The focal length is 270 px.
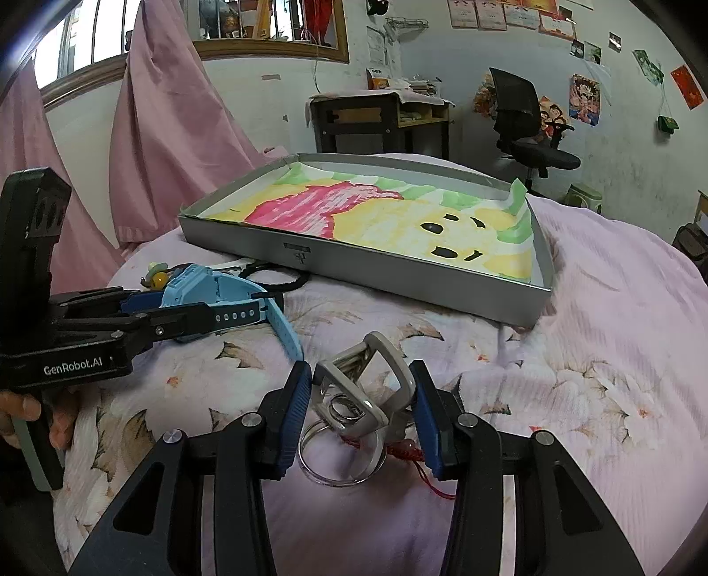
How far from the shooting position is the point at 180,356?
135 millimetres

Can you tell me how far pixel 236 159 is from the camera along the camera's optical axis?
570 mm

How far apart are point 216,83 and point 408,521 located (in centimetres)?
100.8

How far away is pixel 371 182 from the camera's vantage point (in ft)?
1.18

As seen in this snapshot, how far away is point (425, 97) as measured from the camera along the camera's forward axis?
3.264 ft

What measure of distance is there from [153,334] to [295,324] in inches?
3.49

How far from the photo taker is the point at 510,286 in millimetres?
148

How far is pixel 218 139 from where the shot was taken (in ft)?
1.74

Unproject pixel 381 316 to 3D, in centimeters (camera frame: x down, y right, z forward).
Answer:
(1.1, 1.7, 17.4)

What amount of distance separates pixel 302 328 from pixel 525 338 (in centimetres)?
14.7

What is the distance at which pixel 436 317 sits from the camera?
17.4cm

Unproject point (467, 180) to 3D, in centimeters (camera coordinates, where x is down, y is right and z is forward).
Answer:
(-16.7, 15.7, 33.6)

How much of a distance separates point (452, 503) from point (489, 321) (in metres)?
0.12

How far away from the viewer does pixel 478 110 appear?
1480 millimetres

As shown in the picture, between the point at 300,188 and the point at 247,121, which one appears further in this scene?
the point at 247,121

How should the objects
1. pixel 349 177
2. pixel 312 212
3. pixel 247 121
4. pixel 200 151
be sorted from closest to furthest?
pixel 312 212, pixel 349 177, pixel 200 151, pixel 247 121

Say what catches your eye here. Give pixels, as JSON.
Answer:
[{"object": "red cord", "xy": [411, 456]}, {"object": "clear ring", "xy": [340, 456]}, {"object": "grey clip", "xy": [367, 389]}]

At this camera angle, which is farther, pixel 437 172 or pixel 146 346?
pixel 437 172
